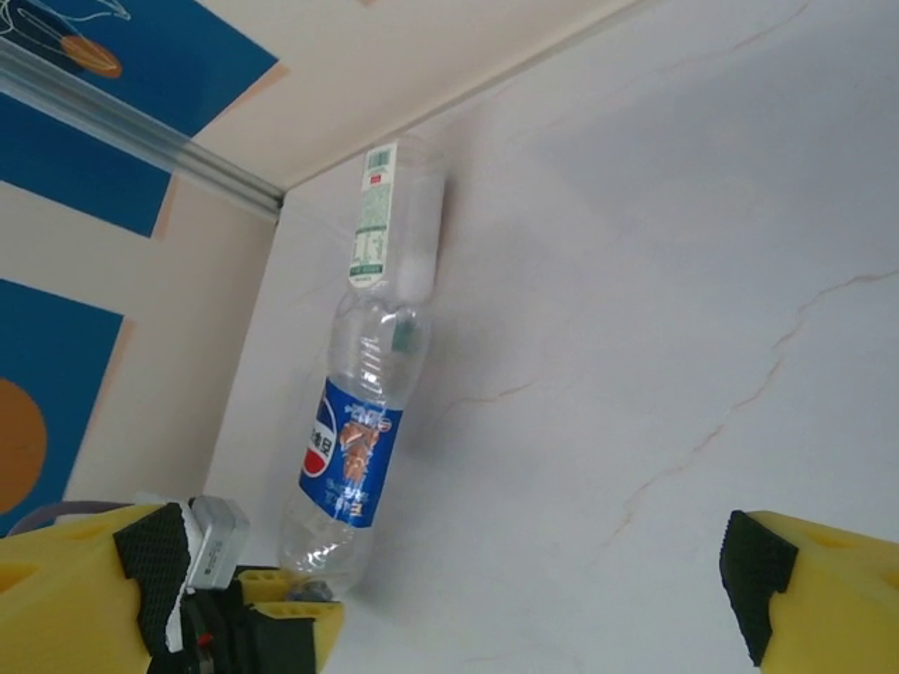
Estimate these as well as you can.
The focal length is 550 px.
1. Counting pixel rows from the top of the image, which of the green-white label near column 382, row 226 or the blue label near column 344, row 465 has the lower row index?
the green-white label
2. To approach the blue label near column 344, row 465 from its side facing toward the gripper, should you come in from the left or right, in the camera's view?
right
3. If someone viewed this photo upside down, would the green-white label near column 382, row 226 look lower than the blue label near column 344, row 465 to them?
yes
